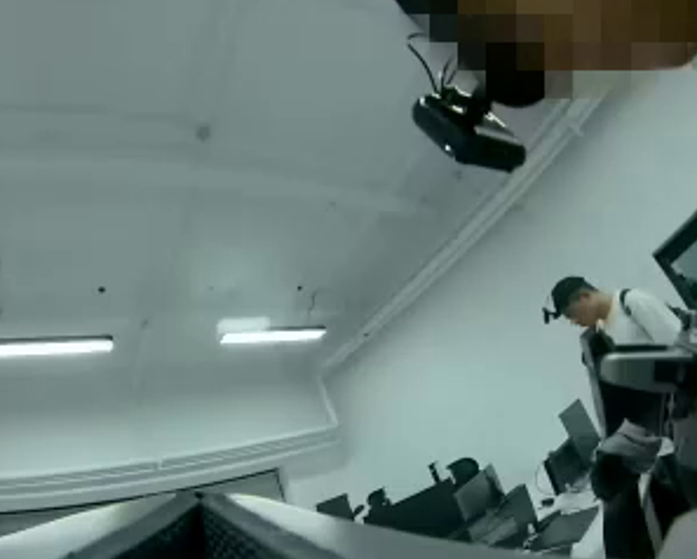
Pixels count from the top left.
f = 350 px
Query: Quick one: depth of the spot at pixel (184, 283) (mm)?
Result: 3115 millimeters
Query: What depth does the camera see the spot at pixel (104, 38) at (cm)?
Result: 147.4 centimeters
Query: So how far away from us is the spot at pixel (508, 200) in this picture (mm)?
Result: 3467 millimeters
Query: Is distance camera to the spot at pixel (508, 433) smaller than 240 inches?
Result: yes
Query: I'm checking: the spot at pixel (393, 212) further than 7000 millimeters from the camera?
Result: no
